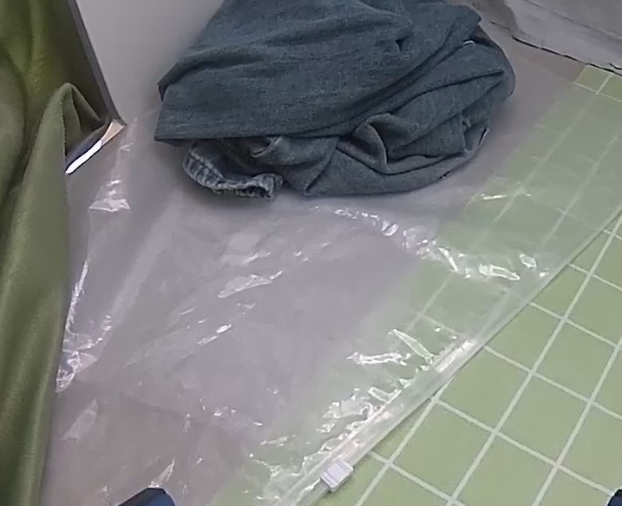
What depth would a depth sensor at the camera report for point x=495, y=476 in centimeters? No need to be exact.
Point x=495, y=476 sits about 30 cm away.
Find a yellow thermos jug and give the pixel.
I don't see the yellow thermos jug anywhere in the frame.
